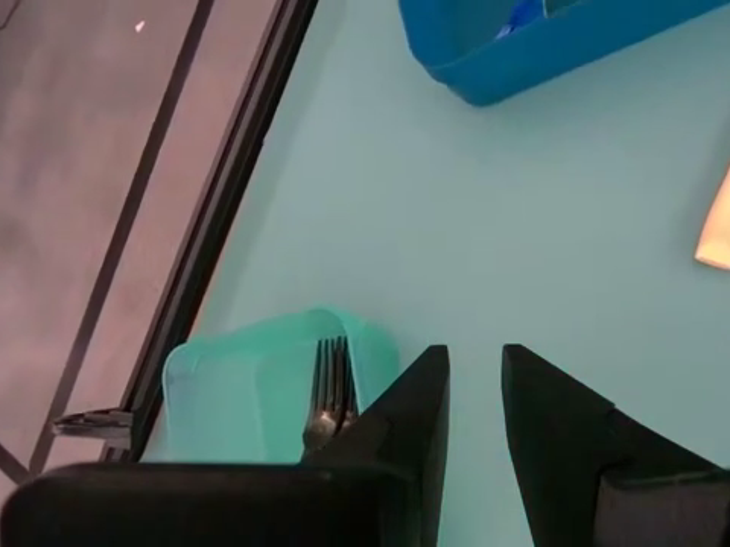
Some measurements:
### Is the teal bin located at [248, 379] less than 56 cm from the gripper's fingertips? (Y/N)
Y.

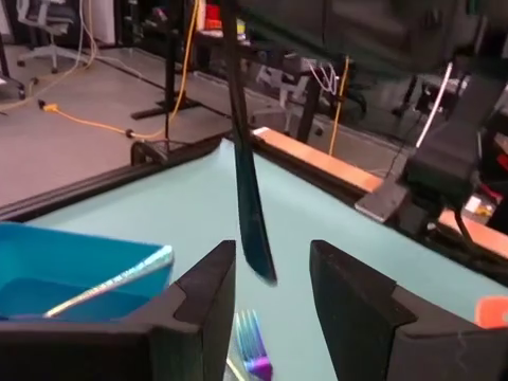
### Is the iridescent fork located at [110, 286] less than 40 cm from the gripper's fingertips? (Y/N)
Y.

